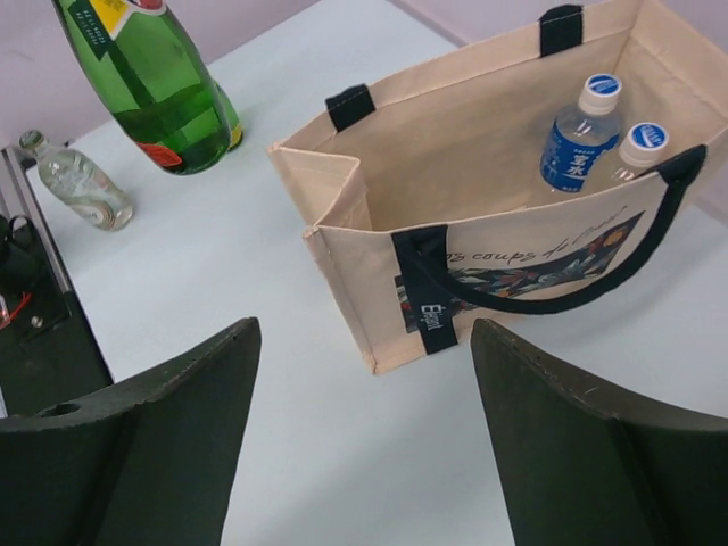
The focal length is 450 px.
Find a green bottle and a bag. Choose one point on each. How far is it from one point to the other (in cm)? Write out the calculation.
Green bottle: pixel (142, 65), depth ≈ 25.5 cm
Bag: pixel (395, 176), depth ≈ 45.4 cm
Offset in the image plane ≈ 15.9 cm
Depth offset = 45.4 - 25.5 = 19.9 cm
Straight-line distance = √(offset in the image plane² + depth offset²) = √(15.9² + 19.9²) = 25.5 cm
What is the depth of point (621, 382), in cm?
46.1
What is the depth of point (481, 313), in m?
0.504
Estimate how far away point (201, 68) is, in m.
0.285
